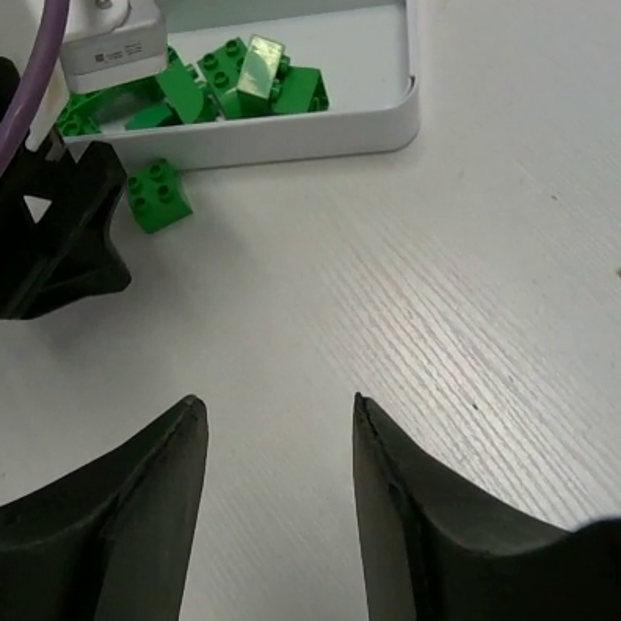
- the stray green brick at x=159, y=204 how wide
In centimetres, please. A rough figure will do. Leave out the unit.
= 3
